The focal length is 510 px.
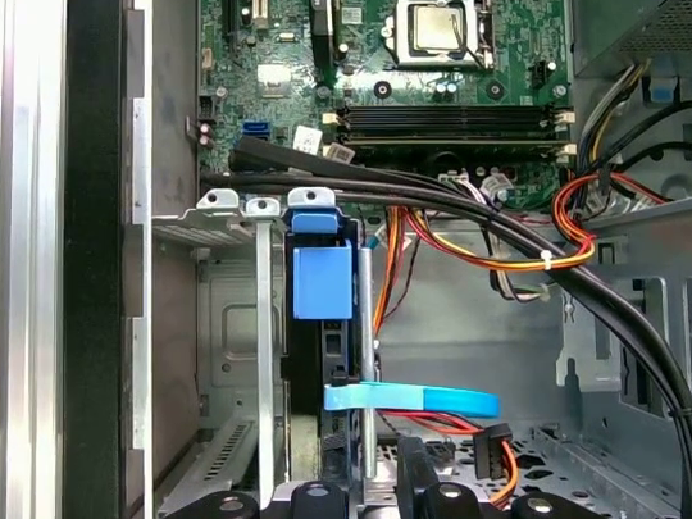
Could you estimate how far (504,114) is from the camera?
1.072ft

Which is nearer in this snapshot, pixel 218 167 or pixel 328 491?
pixel 328 491

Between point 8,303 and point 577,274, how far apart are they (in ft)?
1.148

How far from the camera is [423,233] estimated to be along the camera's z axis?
26.9cm

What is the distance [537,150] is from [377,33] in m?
0.130

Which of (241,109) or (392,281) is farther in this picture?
(241,109)

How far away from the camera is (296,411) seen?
0.187 metres

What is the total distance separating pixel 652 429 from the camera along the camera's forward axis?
258 millimetres

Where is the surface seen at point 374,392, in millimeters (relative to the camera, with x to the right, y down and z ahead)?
(10, 46, 177)

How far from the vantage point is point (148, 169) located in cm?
17.5

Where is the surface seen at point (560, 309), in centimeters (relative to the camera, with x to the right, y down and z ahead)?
(12.3, 2.9, 28.9)

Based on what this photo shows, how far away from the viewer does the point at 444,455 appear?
28.3cm

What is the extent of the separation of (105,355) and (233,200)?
0.068 metres

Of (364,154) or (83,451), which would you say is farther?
(364,154)

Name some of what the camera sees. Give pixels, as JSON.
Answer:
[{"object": "flat blue data cable", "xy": [409, 396]}]

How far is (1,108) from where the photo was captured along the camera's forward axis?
340 millimetres

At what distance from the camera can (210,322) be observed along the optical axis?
334mm

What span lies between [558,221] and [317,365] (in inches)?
7.18
